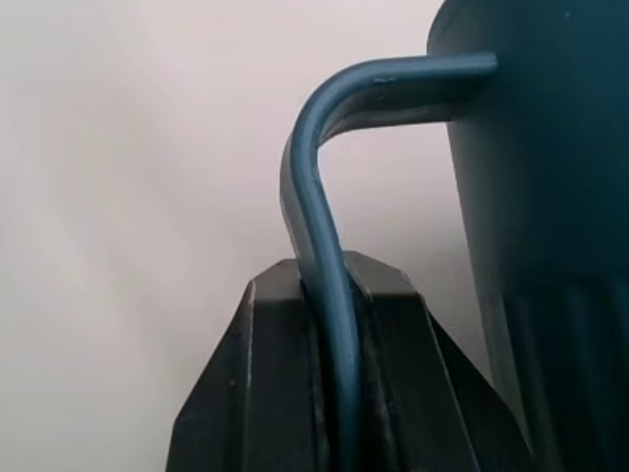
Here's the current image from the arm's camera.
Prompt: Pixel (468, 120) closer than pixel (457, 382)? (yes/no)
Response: no

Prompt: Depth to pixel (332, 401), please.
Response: around 65mm

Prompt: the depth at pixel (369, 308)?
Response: around 71mm

